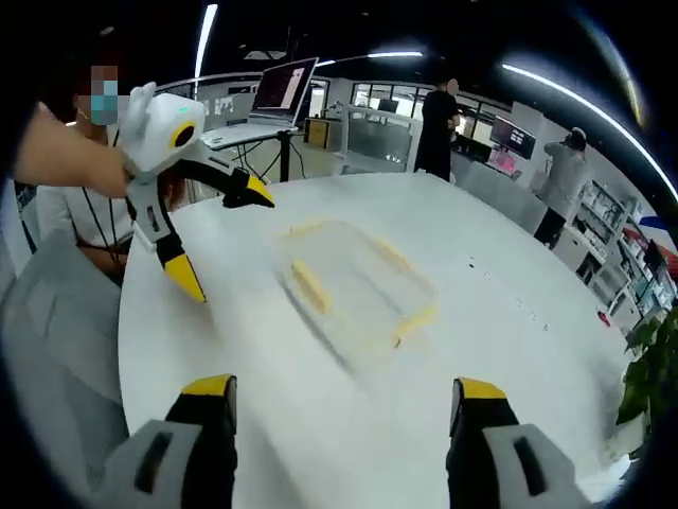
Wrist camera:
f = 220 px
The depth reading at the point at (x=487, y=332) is 27.2 cm.
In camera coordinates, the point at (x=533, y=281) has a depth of 40.1 cm.
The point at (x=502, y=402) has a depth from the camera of 6.4 cm.
